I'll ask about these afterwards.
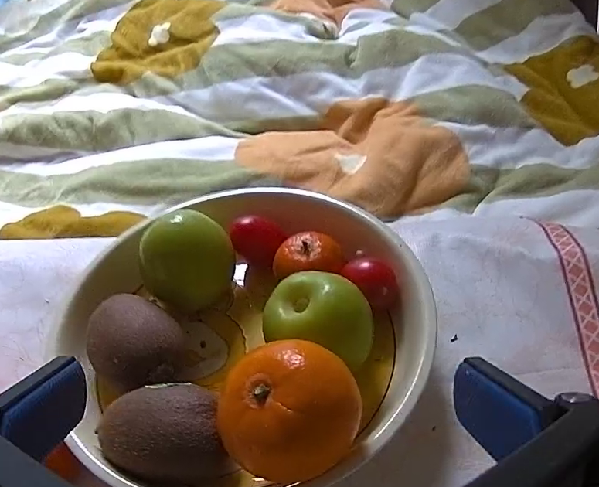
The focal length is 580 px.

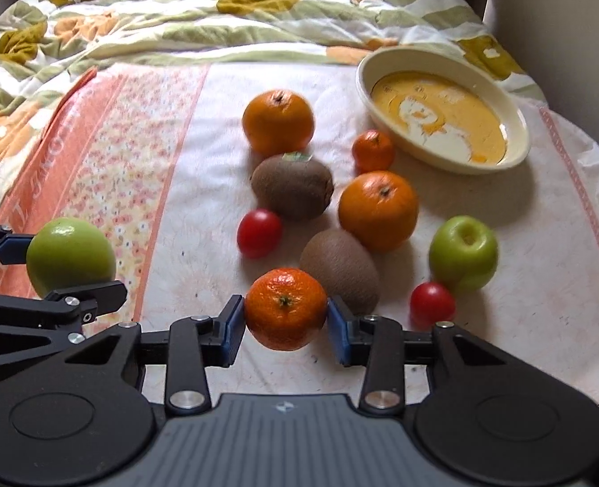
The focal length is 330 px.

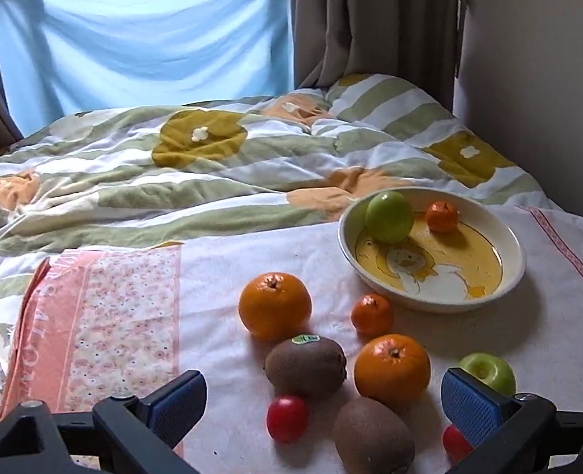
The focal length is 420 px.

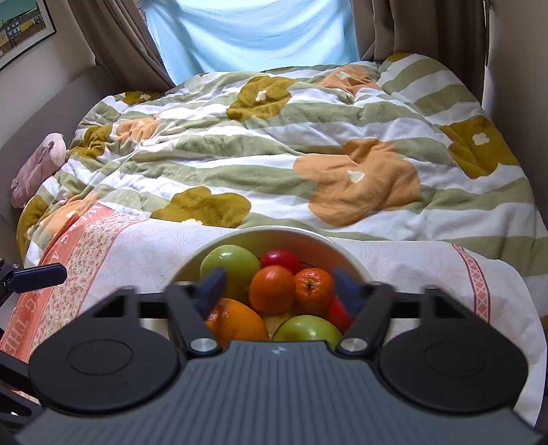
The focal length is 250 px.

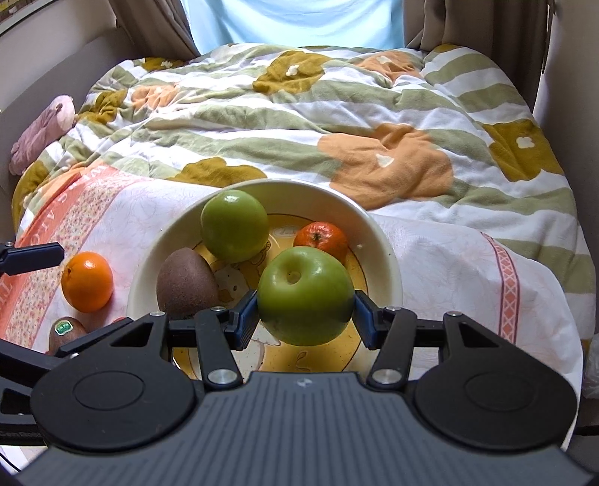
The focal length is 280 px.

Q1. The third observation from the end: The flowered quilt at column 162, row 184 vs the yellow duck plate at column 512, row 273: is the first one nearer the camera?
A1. no

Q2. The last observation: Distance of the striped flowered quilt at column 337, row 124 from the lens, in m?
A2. I'd estimate 0.62 metres.

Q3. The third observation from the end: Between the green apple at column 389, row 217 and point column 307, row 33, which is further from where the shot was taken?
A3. Point column 307, row 33 is further.

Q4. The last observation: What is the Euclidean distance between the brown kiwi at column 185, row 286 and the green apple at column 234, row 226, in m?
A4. I'd say 0.06 metres.

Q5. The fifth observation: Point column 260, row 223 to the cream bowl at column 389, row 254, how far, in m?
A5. Approximately 0.09 metres.

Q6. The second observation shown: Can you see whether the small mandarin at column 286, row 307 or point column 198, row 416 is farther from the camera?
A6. The small mandarin at column 286, row 307 is farther.

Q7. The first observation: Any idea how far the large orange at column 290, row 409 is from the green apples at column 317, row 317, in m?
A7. Just about 0.06 metres.

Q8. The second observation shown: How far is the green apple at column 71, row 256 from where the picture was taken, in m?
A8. Close to 0.14 metres.

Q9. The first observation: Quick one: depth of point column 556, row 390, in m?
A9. Close to 0.27 metres.

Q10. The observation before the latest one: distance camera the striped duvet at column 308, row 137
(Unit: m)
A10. Close to 0.64 metres.

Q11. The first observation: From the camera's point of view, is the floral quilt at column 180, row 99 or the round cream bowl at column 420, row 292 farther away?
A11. The floral quilt is deeper.

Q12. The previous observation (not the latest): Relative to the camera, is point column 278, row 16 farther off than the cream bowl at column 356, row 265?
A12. yes

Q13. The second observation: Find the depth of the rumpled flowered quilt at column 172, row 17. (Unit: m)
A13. It's about 0.74 metres away.

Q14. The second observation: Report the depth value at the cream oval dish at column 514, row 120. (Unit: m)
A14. The camera is 0.30 metres from the cream oval dish at column 514, row 120.

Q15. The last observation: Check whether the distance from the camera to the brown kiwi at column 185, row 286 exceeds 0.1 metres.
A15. yes

